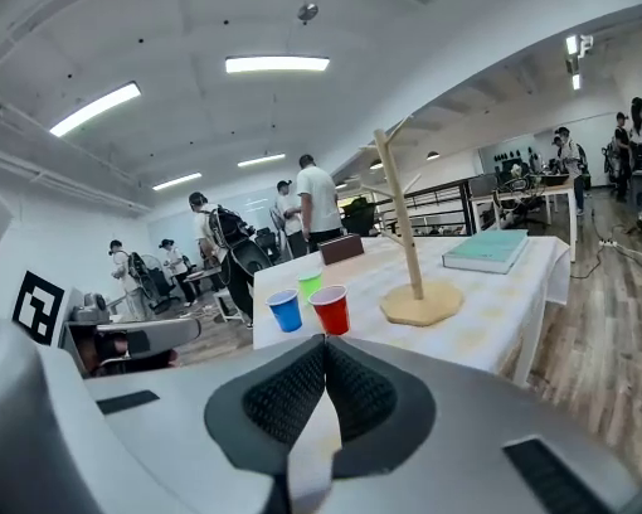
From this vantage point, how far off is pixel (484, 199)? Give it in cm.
181 centimetres

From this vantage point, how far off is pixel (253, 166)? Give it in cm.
561 centimetres

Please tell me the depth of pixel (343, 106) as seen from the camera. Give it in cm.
364 centimetres

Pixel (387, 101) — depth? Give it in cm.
272 centimetres

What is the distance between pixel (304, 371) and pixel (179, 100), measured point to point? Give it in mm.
4776 millimetres

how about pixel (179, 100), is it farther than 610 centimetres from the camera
nope

